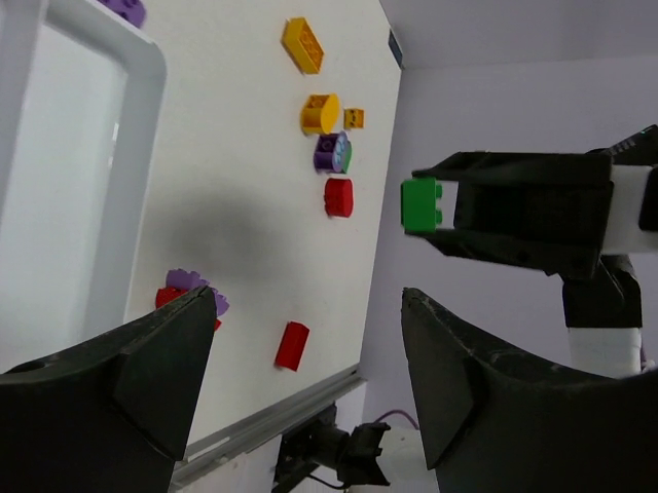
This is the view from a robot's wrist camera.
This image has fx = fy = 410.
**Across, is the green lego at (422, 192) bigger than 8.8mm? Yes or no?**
yes

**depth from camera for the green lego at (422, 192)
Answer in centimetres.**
25.5cm

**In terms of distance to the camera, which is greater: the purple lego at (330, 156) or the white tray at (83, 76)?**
the purple lego

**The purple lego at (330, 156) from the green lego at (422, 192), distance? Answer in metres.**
0.340m

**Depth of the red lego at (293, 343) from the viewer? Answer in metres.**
0.570m

